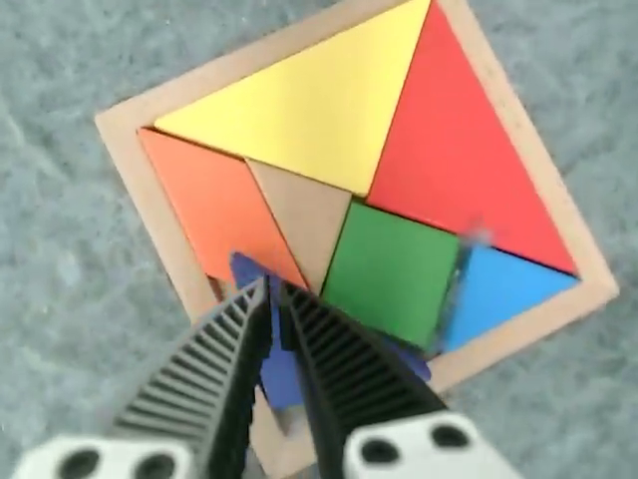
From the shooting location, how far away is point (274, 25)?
150 mm

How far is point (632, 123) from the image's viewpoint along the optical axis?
15.1 centimetres

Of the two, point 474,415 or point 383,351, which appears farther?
point 474,415

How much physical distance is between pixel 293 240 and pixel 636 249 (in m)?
0.112

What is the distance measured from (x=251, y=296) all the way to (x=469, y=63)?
9.8 centimetres

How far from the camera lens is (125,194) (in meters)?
0.144

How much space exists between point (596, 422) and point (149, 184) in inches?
6.21

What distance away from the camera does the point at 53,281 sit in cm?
14.1

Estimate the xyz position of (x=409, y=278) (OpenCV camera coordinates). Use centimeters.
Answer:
(2.7, 1.2, 13.5)

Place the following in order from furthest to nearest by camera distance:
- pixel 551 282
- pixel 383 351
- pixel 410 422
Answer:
1. pixel 551 282
2. pixel 383 351
3. pixel 410 422

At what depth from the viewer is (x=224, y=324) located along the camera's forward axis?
0.351 ft

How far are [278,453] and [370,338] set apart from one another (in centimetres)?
6.2

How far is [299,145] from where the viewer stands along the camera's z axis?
0.450 ft

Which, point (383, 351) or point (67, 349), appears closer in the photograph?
point (383, 351)

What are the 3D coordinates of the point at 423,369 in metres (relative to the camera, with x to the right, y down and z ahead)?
(0.031, 0.039, 0.134)

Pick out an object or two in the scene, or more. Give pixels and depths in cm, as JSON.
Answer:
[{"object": "red triangle", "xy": [460, 170], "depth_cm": 13.8}, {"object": "tan triangle", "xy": [304, 219], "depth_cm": 13.6}, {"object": "yellow triangle", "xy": [299, 110], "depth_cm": 13.8}, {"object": "square wooden tray", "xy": [125, 129], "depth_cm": 13.8}, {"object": "light blue triangle", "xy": [504, 289], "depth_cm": 13.5}, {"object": "green square", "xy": [393, 270], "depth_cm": 13.5}]

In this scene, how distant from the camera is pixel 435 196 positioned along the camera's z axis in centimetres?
13.7

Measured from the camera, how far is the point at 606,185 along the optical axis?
5.88 inches
